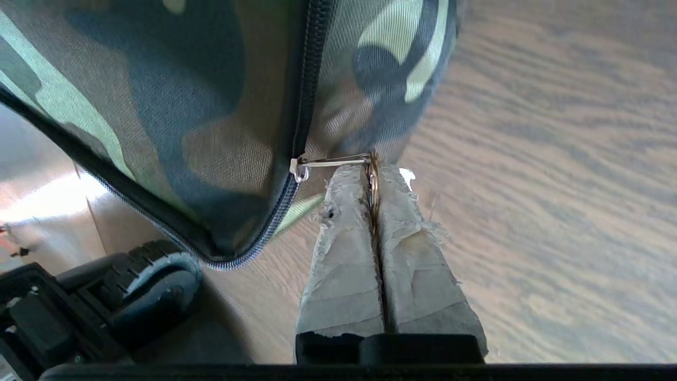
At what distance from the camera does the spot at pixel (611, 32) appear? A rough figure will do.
185mm
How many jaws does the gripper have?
The gripper has two jaws.
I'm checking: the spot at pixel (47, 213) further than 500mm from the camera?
yes
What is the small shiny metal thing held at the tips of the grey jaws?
It is a zip pull.
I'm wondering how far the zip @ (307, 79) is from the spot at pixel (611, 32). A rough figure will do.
180mm
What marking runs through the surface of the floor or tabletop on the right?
Wavy wood grain
